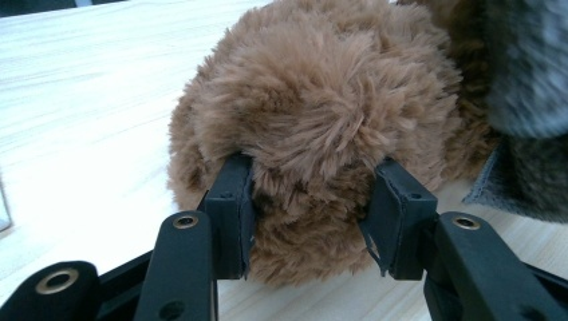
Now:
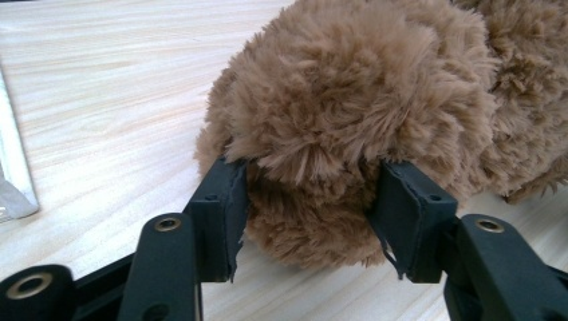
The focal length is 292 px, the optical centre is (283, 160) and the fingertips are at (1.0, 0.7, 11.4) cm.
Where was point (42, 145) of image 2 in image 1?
[15, 161]
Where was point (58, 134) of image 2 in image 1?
[31, 149]
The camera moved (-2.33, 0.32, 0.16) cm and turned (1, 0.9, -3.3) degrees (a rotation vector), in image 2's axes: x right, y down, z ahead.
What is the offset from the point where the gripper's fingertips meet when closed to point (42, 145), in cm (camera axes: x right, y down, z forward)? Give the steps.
Match in image 1: (15, 161)
Lens distortion: small
Without the rotation = (15, 161) rotated by (-1, -0.9, 3.3) degrees = (7, 150)
Disparity in x = 7 - 42 = -35 px
Pixels from centre = 7 - 283 = -276 px
Depth = (focal length · move right - pixels from centre · move ahead) / disparity = (292 · (-2.33) - (-276) · 0.16) / (-35) = (-680.36 - (-44.16)) / (-35) = -636.2 / (-35) = 18.2 cm
Right of the camera ≈ -15.3 cm
Down from the camera ≈ -1.0 cm
From the fingertips = (right, down, depth) - fingertips = (-15.3, -1.0, 18.2) - (1.0, 0.7, 11.4) = (-16.3, -1.7, 6.8) cm
Would closing now pinch that exact spot? no
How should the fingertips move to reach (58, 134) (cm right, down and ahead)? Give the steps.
Match in image 1: (31, 149)
Lens distortion: small
Without the rotation = (31, 149) rotated by (-1, -0.9, 3.3) degrees = (24, 139)
Disparity in x = 24 - 58 = -34 px
Pixels from centre = 24 - 283 = -259 px
Depth = (focal length · move right - pixels from centre · move ahead) / disparity = (292 · (-2.33) - (-259) · 0.16) / (-34) = (-680.36 - (-41.44)) / (-34) = -638.92 / (-34) = 18.8 cm
Right of the camera ≈ -14.7 cm
Down from the camera ≈ -1.7 cm
From the fingertips = (right, down, depth) - fingertips = (-14.7, -1.7, 18.8) - (1.0, 0.7, 11.4) = (-15.7, -2.4, 7.4) cm
Would closing now pinch that exact spot? no
